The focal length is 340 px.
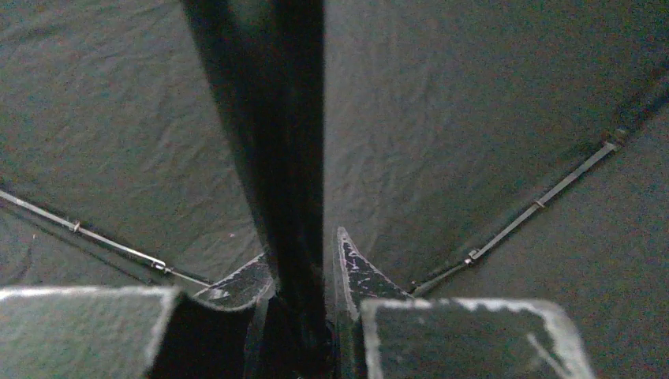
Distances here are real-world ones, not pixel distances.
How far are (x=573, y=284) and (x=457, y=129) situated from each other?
18.0 centimetres

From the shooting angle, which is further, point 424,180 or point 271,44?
point 424,180

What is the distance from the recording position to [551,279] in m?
0.316

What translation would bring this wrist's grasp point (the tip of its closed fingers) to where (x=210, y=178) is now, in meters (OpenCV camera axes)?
(-0.106, -0.030, 0.159)

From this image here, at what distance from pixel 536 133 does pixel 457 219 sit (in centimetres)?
11.4

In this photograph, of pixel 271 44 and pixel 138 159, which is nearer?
pixel 271 44

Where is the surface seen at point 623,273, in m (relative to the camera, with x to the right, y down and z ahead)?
(0.264, 0.074, 0.306)

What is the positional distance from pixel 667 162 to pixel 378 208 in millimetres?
269

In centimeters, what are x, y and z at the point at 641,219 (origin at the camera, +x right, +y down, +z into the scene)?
(28.2, 2.5, 30.8)

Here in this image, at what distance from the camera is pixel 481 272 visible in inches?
12.67

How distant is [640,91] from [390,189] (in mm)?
262

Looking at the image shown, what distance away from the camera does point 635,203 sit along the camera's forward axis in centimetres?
31.0

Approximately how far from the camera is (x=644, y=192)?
0.310 metres

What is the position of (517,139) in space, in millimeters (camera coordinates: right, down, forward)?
(177, -50, 324)

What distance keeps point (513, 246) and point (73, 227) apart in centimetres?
40.2

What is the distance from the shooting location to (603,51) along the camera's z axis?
12.66 inches

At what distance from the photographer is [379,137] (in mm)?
313

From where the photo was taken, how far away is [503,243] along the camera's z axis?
1.054ft

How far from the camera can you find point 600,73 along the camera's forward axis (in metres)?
0.325

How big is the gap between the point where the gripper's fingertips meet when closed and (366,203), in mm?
163

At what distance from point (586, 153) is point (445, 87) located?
152 millimetres

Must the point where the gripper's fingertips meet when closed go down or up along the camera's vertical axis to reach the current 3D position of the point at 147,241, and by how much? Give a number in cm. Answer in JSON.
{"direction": "down", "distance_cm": 2.7}

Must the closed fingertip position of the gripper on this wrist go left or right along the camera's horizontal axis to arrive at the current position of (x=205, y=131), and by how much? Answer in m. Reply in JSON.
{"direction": "left", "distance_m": 0.110}

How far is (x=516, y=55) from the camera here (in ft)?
1.046
